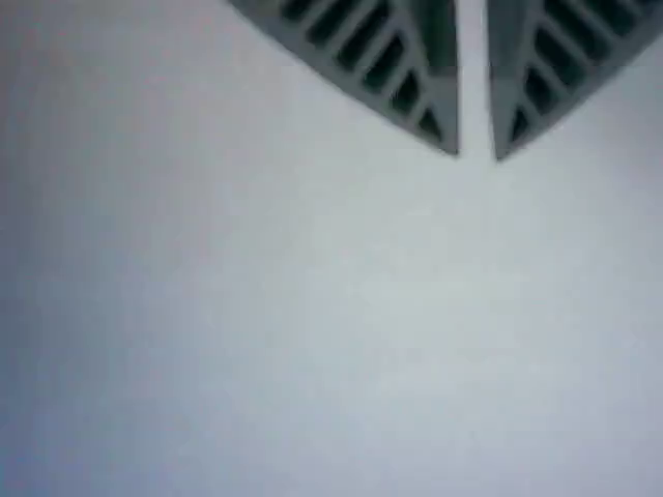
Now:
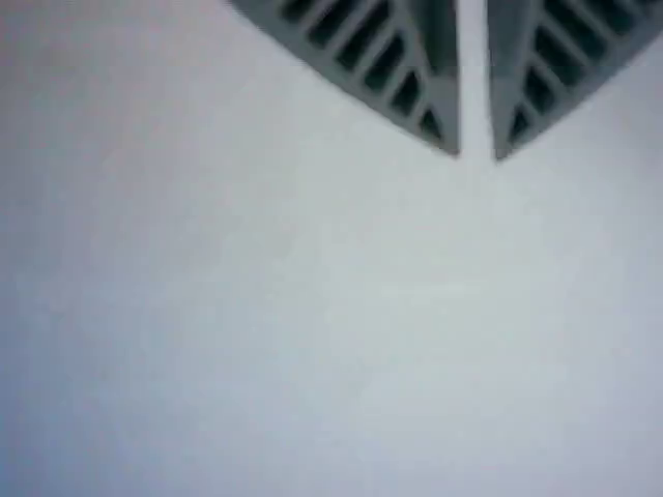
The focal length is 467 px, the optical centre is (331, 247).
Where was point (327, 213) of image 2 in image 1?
[327, 214]
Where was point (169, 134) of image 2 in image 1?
[169, 133]
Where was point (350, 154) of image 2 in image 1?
[350, 154]
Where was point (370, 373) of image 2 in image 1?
[369, 374]
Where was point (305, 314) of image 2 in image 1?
[304, 315]
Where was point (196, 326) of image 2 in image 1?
[195, 327]
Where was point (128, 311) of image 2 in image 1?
[127, 312]
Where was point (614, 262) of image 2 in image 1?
[614, 263]
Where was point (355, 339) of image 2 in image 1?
[355, 340]
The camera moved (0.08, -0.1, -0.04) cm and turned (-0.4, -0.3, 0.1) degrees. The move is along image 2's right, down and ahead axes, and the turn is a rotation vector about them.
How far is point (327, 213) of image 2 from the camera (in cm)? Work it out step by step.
Match in image 1: (327, 214)
Lens distortion: small
Without the rotation = (327, 214) rotated by (0.4, 0.3, -0.1) degrees = (329, 211)
Parallax in x = 329 - 327 = 2 px, too small to triangulate
Depth ≈ 17.2 cm
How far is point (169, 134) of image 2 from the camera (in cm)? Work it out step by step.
Match in image 1: (169, 133)
Lens distortion: small
Without the rotation = (169, 133) rotated by (0.4, 0.3, -0.1) degrees = (171, 130)
Parallax in y = 130 - 134 = -4 px, too small to triangulate
Depth ≈ 16.1 cm
